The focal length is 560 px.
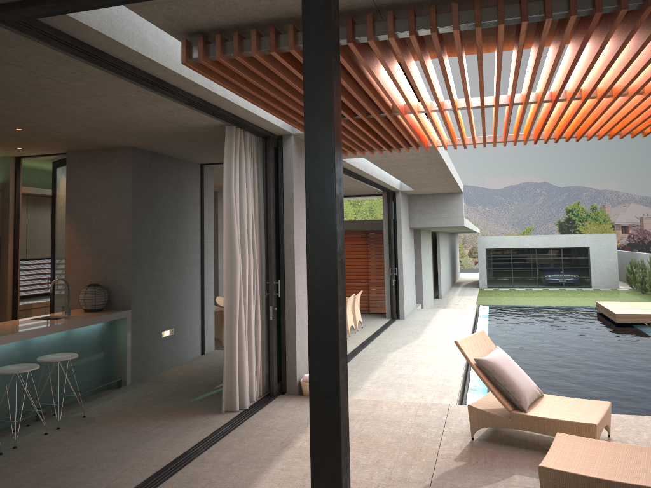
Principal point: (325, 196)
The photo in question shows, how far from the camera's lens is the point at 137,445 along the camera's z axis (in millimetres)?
4789

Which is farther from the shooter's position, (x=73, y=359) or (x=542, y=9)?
(x=73, y=359)

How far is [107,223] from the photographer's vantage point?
7150 mm

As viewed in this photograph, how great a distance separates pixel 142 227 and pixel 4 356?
234cm

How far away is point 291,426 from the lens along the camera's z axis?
17.2 ft

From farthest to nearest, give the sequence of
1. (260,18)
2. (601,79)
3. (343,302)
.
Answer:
(601,79), (260,18), (343,302)

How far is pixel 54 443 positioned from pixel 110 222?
293 centimetres

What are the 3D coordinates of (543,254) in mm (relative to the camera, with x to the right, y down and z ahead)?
(11439, 3028, 29513)

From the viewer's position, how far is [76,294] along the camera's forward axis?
23.7 feet

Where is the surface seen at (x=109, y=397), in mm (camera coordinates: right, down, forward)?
(-2433, 2256, 6314)

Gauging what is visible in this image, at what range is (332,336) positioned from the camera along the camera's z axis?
2.13 metres

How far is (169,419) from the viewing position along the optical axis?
5.46 m

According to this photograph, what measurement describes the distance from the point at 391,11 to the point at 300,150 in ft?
12.8

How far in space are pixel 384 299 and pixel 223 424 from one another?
45.5 feet

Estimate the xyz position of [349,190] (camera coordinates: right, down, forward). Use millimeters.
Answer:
(601, -149, 14158)

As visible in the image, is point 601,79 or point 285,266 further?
point 285,266

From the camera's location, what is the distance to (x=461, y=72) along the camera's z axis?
360cm

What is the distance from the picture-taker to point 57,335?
600 centimetres

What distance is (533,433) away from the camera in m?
4.92

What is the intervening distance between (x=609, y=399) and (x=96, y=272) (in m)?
6.61

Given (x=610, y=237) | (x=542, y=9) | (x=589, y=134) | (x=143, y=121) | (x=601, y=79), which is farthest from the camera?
(x=610, y=237)

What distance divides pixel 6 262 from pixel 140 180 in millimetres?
2209

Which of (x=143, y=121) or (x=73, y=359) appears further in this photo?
(x=73, y=359)
